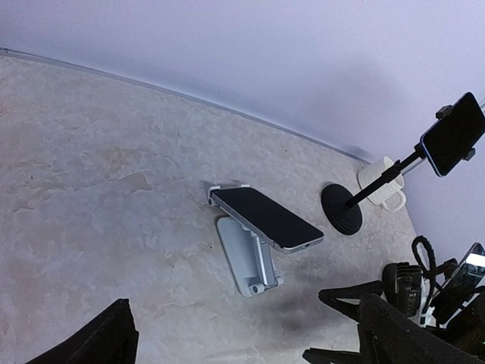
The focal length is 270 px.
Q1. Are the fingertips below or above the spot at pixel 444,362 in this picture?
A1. above

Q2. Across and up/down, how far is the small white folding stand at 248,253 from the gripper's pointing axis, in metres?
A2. right: 0.006; down: 0.154

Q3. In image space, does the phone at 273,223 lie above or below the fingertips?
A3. above

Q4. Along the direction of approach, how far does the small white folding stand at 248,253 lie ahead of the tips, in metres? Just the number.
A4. 0.213

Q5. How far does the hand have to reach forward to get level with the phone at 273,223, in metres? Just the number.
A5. 0.186

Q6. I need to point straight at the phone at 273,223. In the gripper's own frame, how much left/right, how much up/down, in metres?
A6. right: 0.034; down: 0.086

